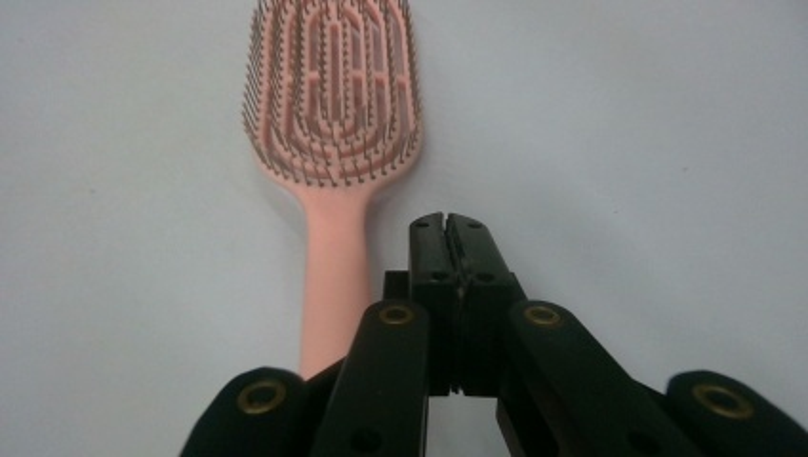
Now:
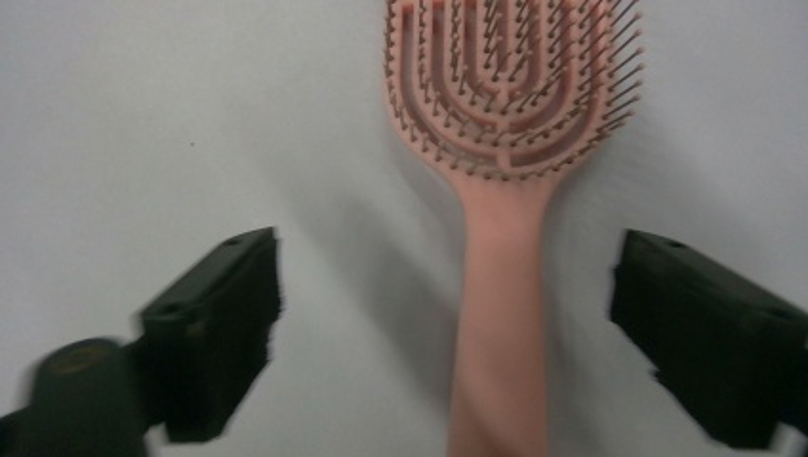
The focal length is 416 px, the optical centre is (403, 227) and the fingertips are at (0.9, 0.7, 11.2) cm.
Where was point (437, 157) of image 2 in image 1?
[285, 176]
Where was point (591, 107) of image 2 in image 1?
[401, 141]
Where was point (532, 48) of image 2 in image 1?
[357, 107]
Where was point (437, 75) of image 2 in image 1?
[289, 126]
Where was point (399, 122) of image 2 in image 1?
[260, 159]
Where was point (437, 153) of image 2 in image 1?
[285, 174]
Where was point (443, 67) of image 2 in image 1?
[293, 122]
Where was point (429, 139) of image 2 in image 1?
[281, 167]
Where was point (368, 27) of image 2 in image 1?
[244, 103]
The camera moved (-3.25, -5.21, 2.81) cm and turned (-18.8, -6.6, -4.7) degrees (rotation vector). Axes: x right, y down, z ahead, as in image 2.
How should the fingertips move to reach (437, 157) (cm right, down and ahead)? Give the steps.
In image 1: (285, 176)
Lens distortion: small
With the camera's turn undone = (285, 176) rotated by (18.8, 6.6, 4.7) degrees = (337, 21)
Shift in y = 21 − 157 = -136 px
Pixels from centre = 21 − 227 = -206 px
Depth = (focal length × move down − pixels from centre × move ahead) / shift = (416 × (-5.21) − (-206) × 2.81) / (-136) = (-2167.36 − (-578.86)) / (-136) = -1588.5 / (-136) = 11.7 cm
Right of the camera = (x − centre x) × depth / focal length = (437 − 403) × 11.7 / 416 = 1.0 cm
Down from the camera = (y − centre y) × depth / focal length = (157 − 227) × 11.7 / 416 = -2.0 cm
Offset = (right, down, depth) − fingertips = (1.0, -2.0, 11.7) − (0.9, 0.7, 11.2) = (0.1, -2.7, 0.5) cm
If I closed now, would that point be between the fingertips? no
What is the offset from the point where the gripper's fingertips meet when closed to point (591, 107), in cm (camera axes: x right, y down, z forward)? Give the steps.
In image 1: (401, 141)
Lens distortion: small
With the camera's turn undone = (401, 141) rotated by (18.8, 6.6, 4.7) degrees = (467, -17)
Shift in x = 467 − 591 = -124 px
Pixels from centre = 467 − 403 = 64 px
Depth = (focal length × move right − pixels from centre × move ahead) / shift = (416 × (-3.25) − 64 × 2.81) / (-124) = (-1352 − 179.84) / (-124) = -1531.84 / (-124) = 12.4 cm
Right of the camera = (x − centre x) × depth / focal length = (591 − 403) × 12.4 / 416 = 5.6 cm
Down from the camera = (y − centre y) × depth / focal length = (107 − 227) × 12.4 / 416 = -3.6 cm
Offset = (right, down, depth) − fingertips = (5.6, -3.6, 12.4) − (0.9, 0.7, 11.2) = (4.7, -4.3, 1.2) cm
If I closed now, would that point be between the fingertips? no
